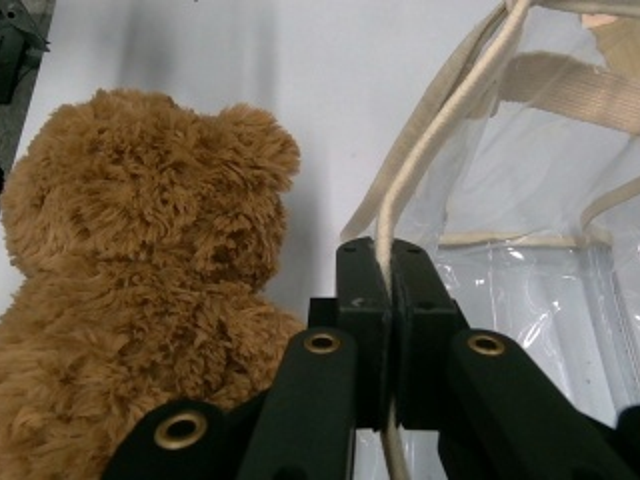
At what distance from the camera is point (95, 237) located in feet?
0.58

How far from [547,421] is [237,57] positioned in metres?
0.39

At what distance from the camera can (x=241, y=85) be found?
369mm

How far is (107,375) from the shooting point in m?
0.15

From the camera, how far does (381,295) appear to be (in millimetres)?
81

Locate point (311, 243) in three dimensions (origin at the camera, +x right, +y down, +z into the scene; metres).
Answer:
(-0.006, 0.002, 0.311)

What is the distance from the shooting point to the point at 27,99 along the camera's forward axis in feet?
3.91

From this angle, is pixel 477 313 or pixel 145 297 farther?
pixel 477 313

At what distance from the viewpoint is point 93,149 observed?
0.18 m

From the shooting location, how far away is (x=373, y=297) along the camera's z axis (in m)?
0.08

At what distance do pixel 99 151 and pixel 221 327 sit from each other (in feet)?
0.29

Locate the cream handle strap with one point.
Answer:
[431,141]

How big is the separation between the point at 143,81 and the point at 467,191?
0.918 feet

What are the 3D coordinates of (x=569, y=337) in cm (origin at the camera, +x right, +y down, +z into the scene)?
(16.8, 6.5, 28.6)

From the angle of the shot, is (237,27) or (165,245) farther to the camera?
(237,27)

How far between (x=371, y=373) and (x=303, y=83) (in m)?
0.34

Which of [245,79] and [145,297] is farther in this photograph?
[245,79]

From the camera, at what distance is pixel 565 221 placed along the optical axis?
0.33 m
